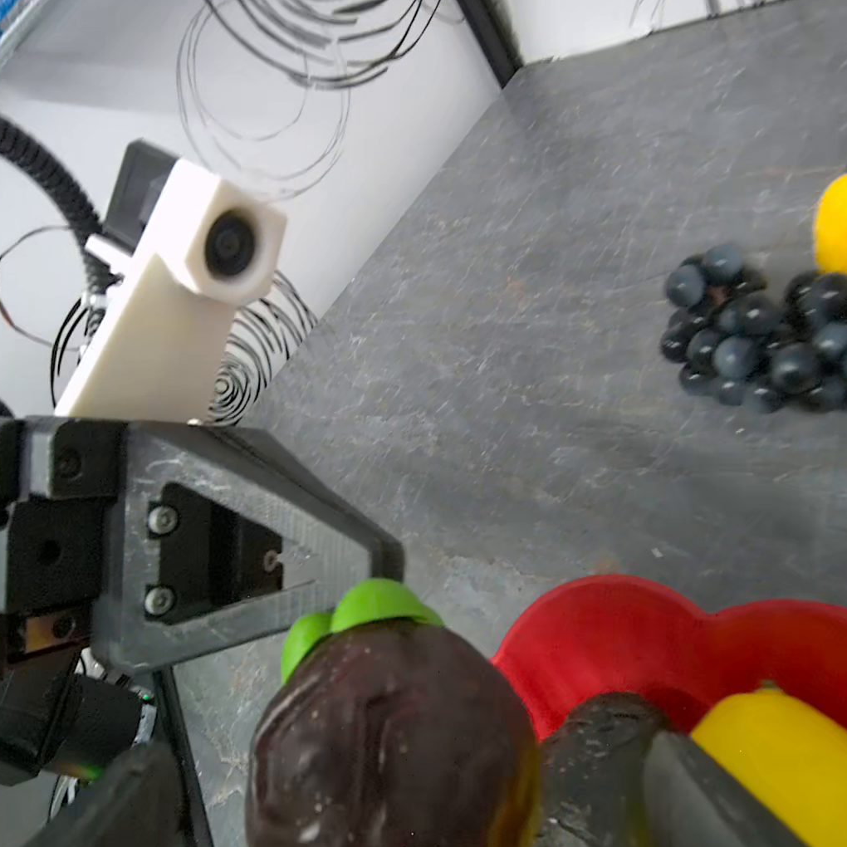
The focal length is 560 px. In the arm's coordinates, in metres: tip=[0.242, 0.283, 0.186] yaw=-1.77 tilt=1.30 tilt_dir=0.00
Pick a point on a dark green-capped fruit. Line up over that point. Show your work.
Dark green-capped fruit: pixel (390, 801)
Going straight down, the gripper lands at: (413, 766)
Offset right in the image: about -0.004 m
Offset up in the image: about -0.005 m
Image right, in the arm's axes = (cos(yaw), sin(yaw)) = (cos(-1.77), sin(-1.77)) = (-0.198, -0.980)
Image up, in the arm's axes = (-sin(yaw), cos(yaw)) = (0.980, -0.198)
Move = offset right * image right + offset up * image up = -0.004 * (-0.198, -0.980) + (-0.005) * (0.980, -0.198) = (-0.004, 0.005) m
Target = tip + move = (0.242, 0.283) + (-0.004, 0.005) = (0.238, 0.288) m
Length of the move = sqrt((-0.004)^2 + 0.005^2) = 0.006 m
Lined up before moving (within 0.02 m)? 0.006 < 0.02, so yes
